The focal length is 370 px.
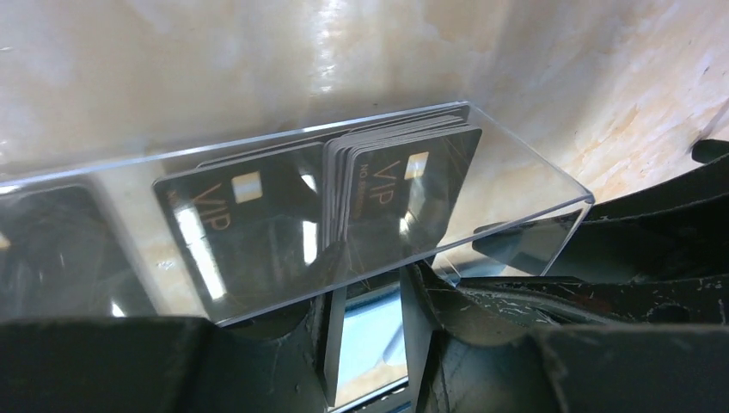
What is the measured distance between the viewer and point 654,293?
10.6cm

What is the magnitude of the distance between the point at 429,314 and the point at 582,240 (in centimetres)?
9.7

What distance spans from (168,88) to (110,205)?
0.043 meters

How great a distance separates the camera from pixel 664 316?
0.101 metres

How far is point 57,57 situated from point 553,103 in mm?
186

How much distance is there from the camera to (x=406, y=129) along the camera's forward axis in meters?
0.143

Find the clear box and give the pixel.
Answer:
(523, 185)

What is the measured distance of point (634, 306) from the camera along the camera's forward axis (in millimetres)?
108

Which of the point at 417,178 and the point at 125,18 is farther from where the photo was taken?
the point at 417,178

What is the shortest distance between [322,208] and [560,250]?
0.325ft

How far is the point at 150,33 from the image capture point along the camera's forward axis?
0.290 ft

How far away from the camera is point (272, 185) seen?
13.0 cm

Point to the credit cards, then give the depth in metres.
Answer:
(403, 185), 0.153 metres

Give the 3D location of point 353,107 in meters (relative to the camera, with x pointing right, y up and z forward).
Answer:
(-0.006, 0.034, 0.129)

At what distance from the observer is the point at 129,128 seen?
101 millimetres

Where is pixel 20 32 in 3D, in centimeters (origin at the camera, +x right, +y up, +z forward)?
(-7.5, 3.7, 7.8)

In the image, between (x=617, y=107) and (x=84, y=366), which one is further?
(x=617, y=107)

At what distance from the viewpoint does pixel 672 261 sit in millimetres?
129

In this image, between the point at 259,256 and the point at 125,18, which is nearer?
the point at 125,18
